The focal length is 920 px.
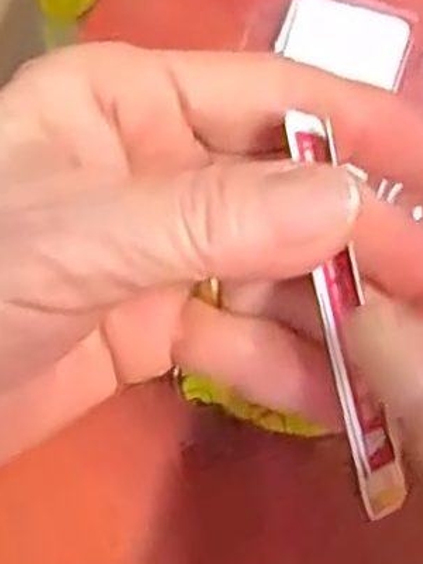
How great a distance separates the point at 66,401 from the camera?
185 millimetres

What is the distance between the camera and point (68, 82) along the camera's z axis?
0.545 feet

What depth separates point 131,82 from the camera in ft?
0.55

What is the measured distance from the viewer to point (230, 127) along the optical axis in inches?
6.83

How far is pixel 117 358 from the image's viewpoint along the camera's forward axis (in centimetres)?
18.8

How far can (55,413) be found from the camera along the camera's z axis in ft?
0.61

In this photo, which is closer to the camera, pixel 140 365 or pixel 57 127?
pixel 57 127

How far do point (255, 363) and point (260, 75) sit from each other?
5.5 cm

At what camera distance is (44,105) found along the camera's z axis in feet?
0.54

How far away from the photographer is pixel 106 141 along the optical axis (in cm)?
16.4

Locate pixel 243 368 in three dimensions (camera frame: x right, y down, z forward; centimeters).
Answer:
(0.6, 1.7, 17.8)

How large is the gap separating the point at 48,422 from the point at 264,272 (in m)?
0.06

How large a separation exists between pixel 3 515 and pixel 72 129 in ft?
0.38

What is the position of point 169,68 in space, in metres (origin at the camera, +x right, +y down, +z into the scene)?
(-0.008, -0.040, 0.169)

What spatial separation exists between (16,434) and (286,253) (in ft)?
0.21

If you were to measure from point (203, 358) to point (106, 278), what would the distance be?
0.04m

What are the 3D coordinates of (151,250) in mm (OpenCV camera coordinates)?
(-10, -5, 155)

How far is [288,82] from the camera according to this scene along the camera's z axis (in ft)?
0.57

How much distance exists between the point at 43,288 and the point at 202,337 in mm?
41
